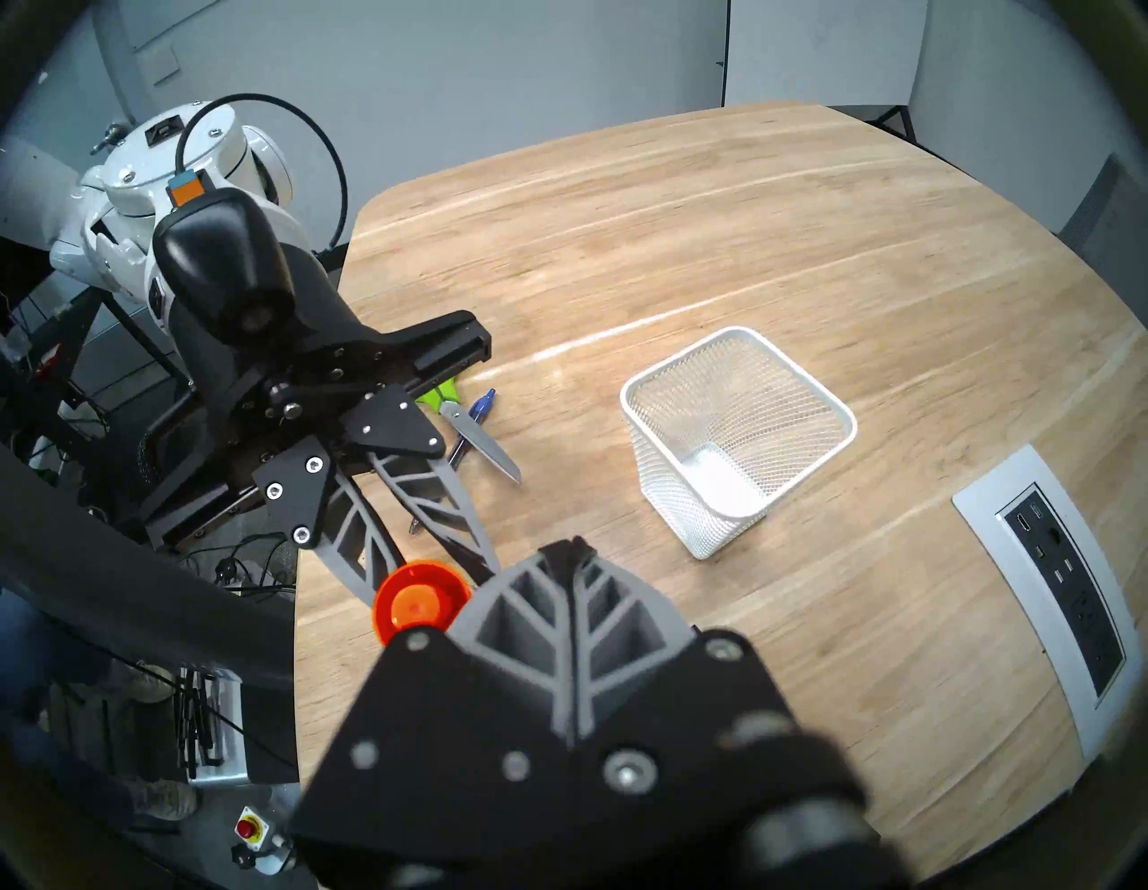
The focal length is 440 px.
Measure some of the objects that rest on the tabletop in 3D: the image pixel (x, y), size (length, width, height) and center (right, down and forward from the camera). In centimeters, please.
white mesh basket: [722, 428], [10.0, 9.8, 11.1], [8.9, 0.9, 27.0] cm

